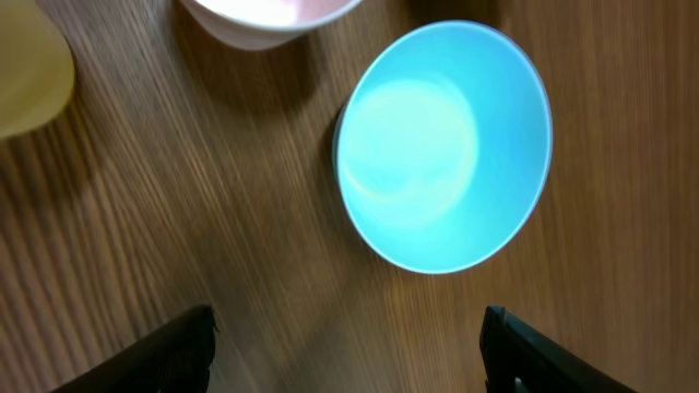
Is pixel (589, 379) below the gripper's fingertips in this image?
Yes.
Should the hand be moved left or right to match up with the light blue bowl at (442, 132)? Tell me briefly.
Pretty sure it's right.
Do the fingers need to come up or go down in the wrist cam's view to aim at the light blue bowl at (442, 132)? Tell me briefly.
Move the hand up.
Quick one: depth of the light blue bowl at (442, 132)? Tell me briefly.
I'd estimate 221 millimeters.
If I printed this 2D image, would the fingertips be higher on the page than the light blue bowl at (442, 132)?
No.
